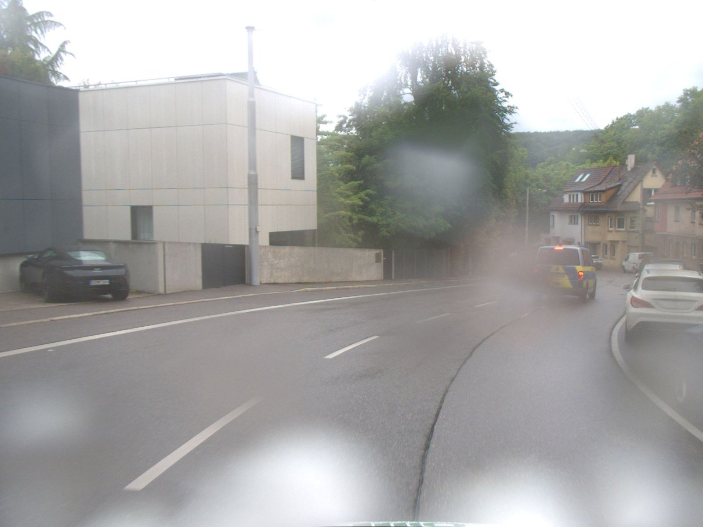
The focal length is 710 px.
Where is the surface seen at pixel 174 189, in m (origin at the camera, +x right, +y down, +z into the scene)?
(-6.81, -2.70, 27.51)

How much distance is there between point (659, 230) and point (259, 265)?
51.9 m

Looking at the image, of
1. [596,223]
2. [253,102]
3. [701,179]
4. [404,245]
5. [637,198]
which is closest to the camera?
[701,179]

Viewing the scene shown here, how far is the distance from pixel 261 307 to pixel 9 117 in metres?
8.76

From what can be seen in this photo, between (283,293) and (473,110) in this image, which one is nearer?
(283,293)

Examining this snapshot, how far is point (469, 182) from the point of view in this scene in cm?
4012

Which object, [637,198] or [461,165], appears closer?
[461,165]

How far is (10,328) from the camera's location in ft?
42.1

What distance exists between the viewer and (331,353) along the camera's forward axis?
1123 centimetres

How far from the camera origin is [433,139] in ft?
128

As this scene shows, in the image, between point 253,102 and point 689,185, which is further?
point 253,102

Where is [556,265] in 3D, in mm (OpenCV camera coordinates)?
(7128, 66, 24456)

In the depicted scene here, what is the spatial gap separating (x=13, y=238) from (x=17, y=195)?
1179 mm

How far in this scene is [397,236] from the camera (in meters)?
37.4

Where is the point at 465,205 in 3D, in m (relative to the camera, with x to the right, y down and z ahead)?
(6.65, -3.21, 41.08)

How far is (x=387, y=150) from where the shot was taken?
37.7 metres

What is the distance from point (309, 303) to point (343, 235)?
14360 millimetres

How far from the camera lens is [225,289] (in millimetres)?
22885

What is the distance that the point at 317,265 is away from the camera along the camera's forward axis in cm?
2936

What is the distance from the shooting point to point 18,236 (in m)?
20.0

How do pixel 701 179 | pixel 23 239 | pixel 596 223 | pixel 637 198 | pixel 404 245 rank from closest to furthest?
pixel 23 239 → pixel 701 179 → pixel 404 245 → pixel 637 198 → pixel 596 223

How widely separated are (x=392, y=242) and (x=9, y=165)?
2112 centimetres

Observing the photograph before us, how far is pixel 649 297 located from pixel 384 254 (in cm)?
2280
